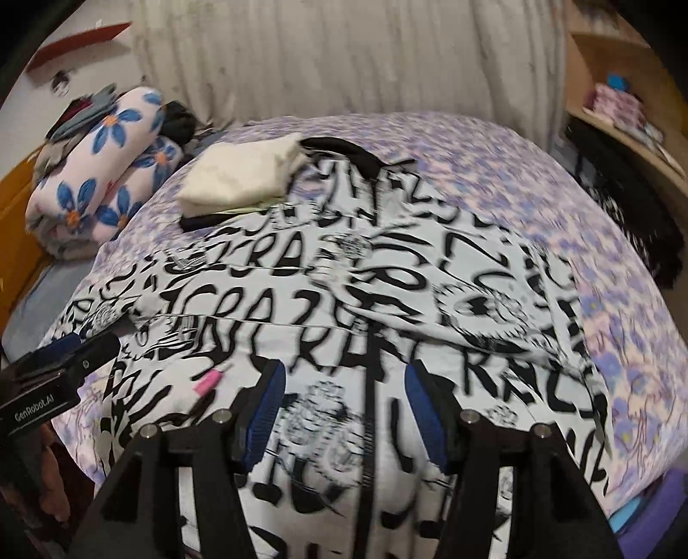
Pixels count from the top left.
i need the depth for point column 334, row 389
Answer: It's about 22.7 centimeters away.
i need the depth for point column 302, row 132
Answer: It's about 90.2 centimeters away.
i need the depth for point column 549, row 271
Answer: It's about 31.8 centimeters away.
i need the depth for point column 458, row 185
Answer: It's about 52.3 centimeters away.
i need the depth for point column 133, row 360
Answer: It's about 26.8 centimeters away.
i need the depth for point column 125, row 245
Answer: It's about 51.1 centimeters away.
